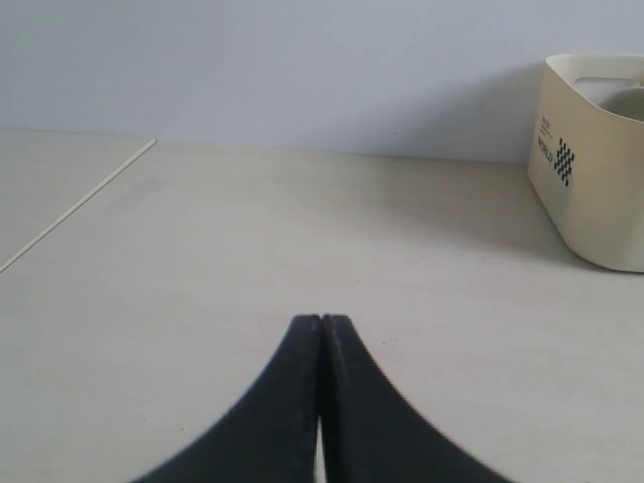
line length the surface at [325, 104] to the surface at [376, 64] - 85 millimeters
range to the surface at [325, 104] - 646 millimeters
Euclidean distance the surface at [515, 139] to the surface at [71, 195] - 546 millimeters
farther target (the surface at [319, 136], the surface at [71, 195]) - the surface at [319, 136]
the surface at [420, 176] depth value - 619 millimeters
